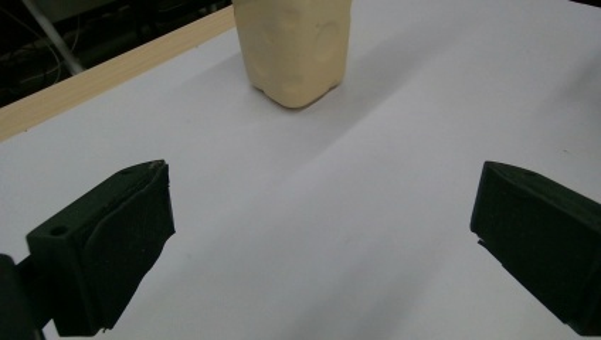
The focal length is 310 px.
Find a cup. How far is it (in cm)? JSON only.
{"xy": [298, 48], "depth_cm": 24.2}
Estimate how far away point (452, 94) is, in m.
0.30
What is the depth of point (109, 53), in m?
1.54
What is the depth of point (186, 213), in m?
0.23
